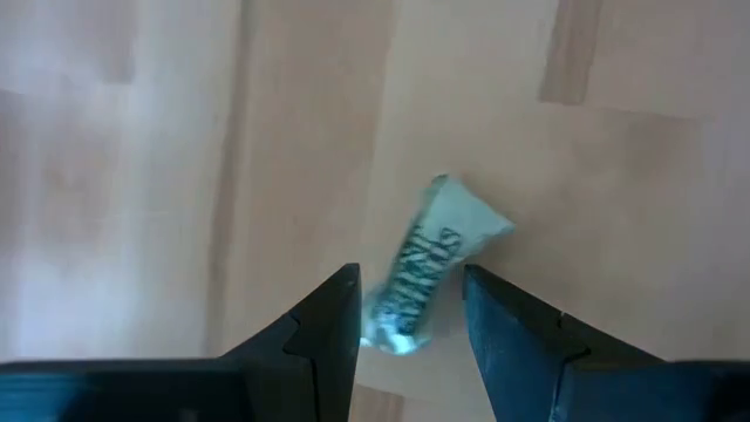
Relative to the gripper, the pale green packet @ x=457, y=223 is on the right.
